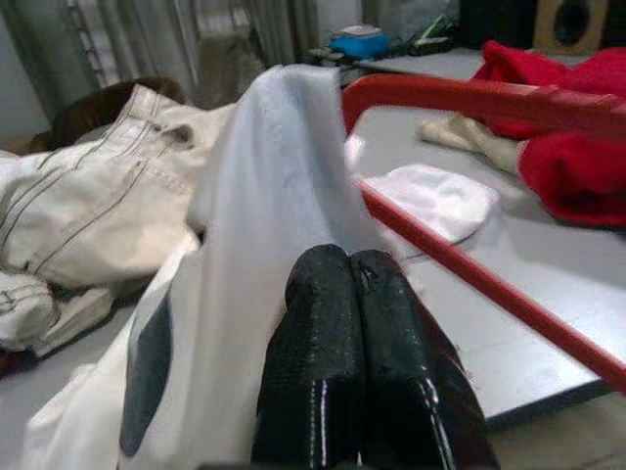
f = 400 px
**Question:** From the camera, how far is the point at column 269, row 240?
**Answer:** Roughly 107 mm.

**Question:** Checking: how far is the point at column 28, row 365 from the white shirt at column 269, row 197?
**Answer:** Roughly 279 mm.

**Question:** In three-dimensional space, how far apart are the point at column 269, row 240 and the point at column 571, row 201?
**Answer:** Roughly 324 mm.

**Question:** 140 mm: is the white shirt at column 269, row 197 farther than that from the camera?
**Answer:** No.

**Question:** Give me the range from the camera to the point at column 571, row 201.
**Answer:** Roughly 336 mm.

**Question:** Compute the depth of the point at column 559, row 173 in camera coordinates.
**Answer:** Roughly 325 mm.

**Question:** I'd like the distance from the camera to the point at column 256, row 95.
**Answer:** Roughly 110 mm.

**Question:** What's the range from the camera to the point at column 348, row 272?
**Answer:** Roughly 84 mm.

